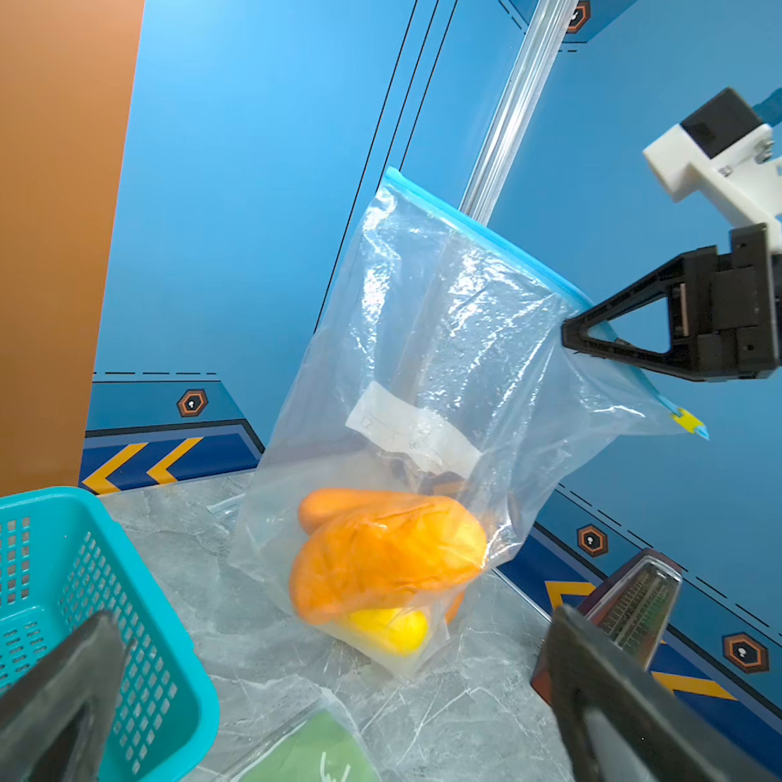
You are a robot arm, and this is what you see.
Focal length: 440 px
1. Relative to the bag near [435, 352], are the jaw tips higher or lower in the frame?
lower
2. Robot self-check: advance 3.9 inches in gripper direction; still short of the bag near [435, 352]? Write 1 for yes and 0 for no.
1
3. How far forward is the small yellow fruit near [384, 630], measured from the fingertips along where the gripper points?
7.3 inches
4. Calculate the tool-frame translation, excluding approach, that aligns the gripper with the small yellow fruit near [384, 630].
right by 1.6 inches and down by 10.3 inches
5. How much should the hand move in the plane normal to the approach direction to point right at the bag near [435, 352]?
right by 2.9 inches and down by 1.6 inches
